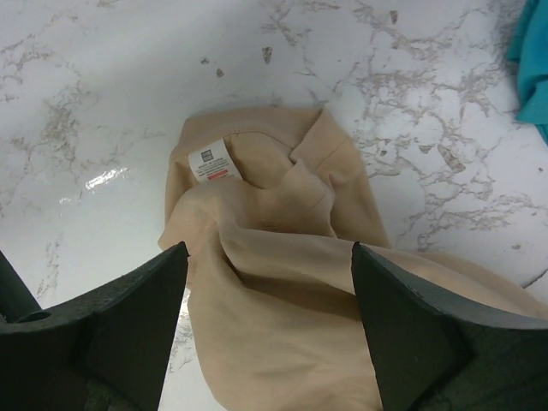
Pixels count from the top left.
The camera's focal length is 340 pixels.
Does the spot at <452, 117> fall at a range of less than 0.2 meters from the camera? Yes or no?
no
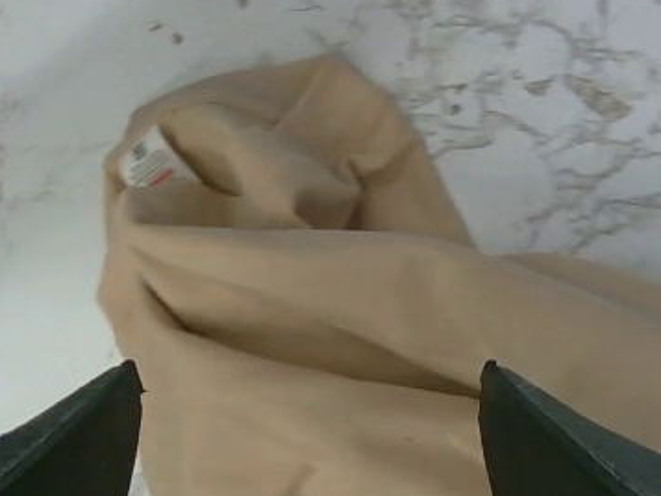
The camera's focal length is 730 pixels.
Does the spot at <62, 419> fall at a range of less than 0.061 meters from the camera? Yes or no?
no
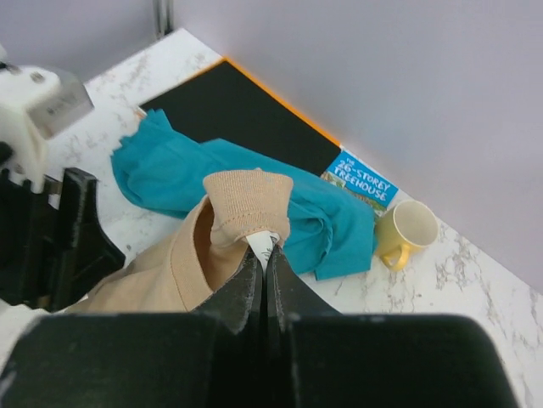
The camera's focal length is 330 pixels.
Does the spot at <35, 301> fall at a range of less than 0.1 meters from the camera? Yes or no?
no
